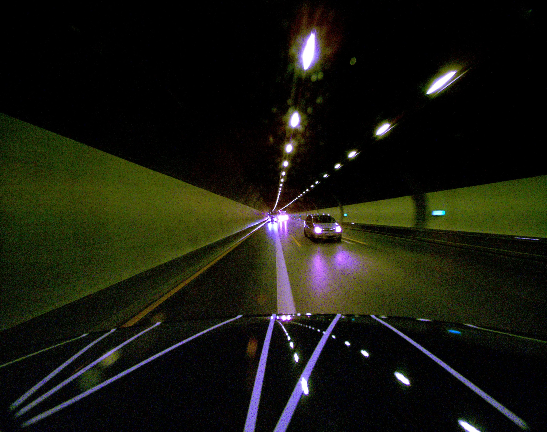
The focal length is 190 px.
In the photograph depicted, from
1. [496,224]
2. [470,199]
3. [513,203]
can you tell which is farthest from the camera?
[470,199]

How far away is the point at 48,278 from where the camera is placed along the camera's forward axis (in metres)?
3.24

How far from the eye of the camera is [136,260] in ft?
17.0

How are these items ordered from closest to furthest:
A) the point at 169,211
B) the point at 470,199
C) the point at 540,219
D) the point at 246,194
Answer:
the point at 169,211
the point at 540,219
the point at 470,199
the point at 246,194

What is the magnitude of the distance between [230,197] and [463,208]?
1686cm

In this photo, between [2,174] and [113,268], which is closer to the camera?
[2,174]

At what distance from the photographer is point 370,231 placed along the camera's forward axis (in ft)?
48.7

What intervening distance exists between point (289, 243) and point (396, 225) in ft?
49.1

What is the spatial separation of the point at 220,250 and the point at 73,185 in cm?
605

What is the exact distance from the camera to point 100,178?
4.30 metres

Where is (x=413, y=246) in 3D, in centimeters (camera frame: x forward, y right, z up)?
(885, 638, -131)

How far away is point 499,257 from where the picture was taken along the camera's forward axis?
639 cm

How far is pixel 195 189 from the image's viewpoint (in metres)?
9.17

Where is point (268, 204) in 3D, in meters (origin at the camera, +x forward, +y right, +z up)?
(61.44, -2.09, 4.51)

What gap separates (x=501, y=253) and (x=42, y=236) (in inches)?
464

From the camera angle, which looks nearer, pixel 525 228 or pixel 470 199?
pixel 525 228

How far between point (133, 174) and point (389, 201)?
76.1 feet

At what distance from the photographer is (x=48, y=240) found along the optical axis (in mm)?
3340

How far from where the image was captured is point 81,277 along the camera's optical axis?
3.75 metres

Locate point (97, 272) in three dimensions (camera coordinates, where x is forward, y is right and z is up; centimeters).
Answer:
(406, -375, -114)

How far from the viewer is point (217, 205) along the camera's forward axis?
1293 cm

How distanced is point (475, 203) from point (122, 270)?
1839 cm
